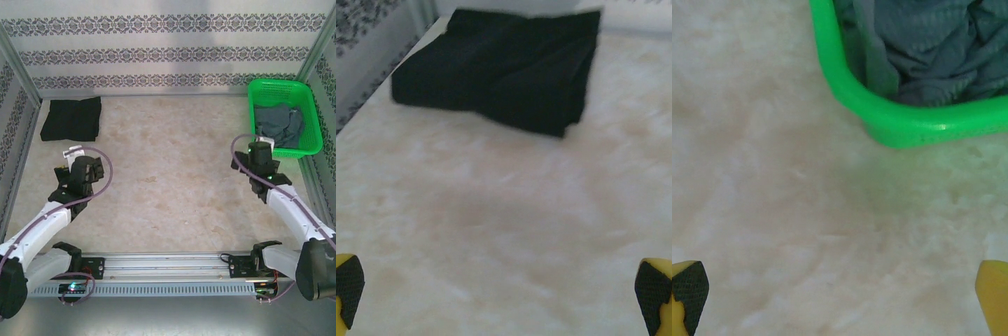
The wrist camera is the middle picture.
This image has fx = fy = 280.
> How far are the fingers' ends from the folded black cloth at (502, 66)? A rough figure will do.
0.28 m.
